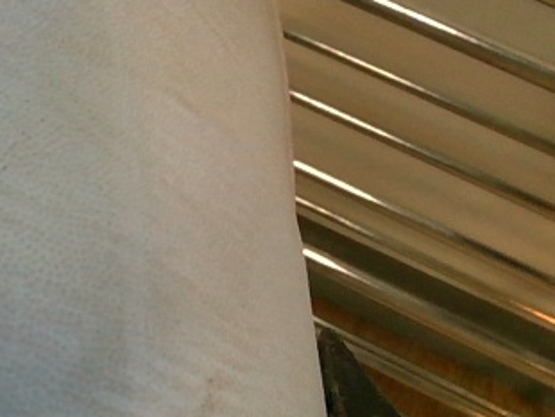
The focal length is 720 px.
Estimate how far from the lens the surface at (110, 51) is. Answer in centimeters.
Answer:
6.9 centimeters
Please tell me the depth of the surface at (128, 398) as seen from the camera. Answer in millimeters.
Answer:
63 millimeters
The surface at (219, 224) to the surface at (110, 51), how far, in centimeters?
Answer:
2.0 centimeters
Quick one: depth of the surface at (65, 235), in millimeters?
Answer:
63 millimeters
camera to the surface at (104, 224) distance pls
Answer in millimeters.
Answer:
65 millimeters
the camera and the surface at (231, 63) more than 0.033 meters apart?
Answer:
yes
